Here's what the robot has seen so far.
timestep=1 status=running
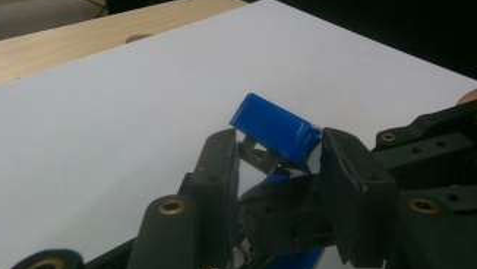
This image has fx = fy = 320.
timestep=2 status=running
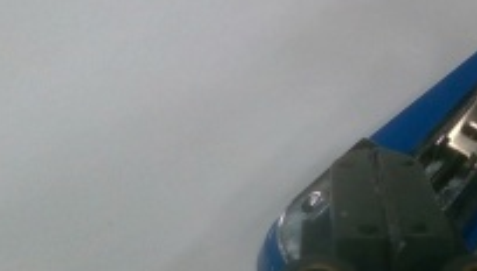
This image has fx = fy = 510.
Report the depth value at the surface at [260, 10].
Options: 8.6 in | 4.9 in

8.6 in

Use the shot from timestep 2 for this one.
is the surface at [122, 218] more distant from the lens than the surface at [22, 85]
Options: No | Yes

No

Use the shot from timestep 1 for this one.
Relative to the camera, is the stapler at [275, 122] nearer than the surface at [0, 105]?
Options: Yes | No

Yes

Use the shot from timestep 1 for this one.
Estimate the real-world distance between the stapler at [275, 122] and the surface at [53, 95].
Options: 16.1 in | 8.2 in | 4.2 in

8.2 in

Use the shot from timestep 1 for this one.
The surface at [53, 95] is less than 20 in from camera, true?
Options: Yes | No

Yes

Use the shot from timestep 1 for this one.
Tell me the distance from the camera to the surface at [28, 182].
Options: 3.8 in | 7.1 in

7.1 in

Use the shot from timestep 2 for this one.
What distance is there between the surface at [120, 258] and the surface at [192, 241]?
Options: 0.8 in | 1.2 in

0.8 in

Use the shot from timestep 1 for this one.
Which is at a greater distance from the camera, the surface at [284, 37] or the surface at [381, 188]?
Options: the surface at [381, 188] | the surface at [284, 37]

the surface at [284, 37]

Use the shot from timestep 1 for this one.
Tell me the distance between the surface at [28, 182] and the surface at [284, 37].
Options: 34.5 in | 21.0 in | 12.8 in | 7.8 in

12.8 in

